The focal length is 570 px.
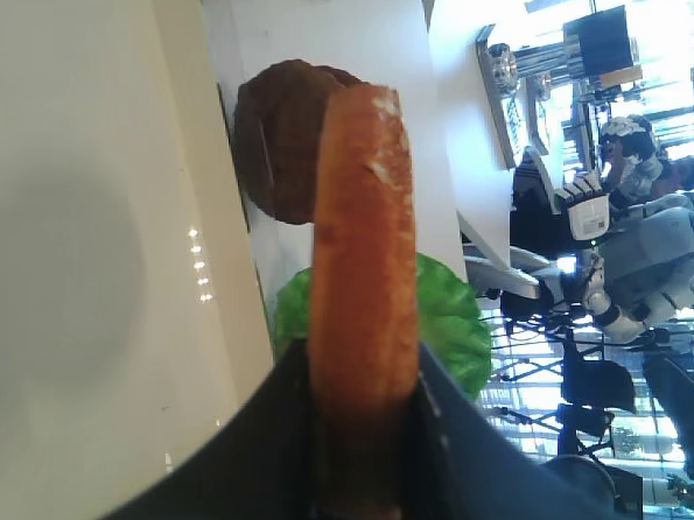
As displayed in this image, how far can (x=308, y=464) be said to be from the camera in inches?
3.84

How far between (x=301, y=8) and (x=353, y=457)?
1.359ft

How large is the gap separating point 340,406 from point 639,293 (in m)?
1.66

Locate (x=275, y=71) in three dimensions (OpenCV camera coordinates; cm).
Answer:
(-4.0, -10.5, 31.6)

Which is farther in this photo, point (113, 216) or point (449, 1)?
point (449, 1)

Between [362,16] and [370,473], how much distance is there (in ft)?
1.71

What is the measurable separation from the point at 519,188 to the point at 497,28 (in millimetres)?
587

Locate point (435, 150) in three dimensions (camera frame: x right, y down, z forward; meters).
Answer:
(0.109, -0.135, 0.697)

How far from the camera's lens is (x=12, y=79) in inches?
8.88

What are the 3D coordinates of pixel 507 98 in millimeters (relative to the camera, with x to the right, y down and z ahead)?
(395, -397, 1385)

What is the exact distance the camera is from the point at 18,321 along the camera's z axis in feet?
0.72

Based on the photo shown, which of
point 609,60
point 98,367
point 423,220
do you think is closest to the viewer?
point 98,367

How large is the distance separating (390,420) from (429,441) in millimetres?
11

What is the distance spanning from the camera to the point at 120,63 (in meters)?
0.27

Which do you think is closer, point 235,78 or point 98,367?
point 98,367

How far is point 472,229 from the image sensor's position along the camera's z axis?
1079mm

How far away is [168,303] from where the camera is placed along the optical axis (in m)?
0.28

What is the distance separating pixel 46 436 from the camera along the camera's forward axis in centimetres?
22.7

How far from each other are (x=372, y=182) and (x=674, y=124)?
3.93m

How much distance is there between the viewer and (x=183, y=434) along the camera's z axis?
0.29m

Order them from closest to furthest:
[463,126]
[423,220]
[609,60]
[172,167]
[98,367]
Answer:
[98,367] < [172,167] < [423,220] < [463,126] < [609,60]

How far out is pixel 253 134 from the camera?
0.32 metres

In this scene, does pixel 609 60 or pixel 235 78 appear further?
pixel 609 60
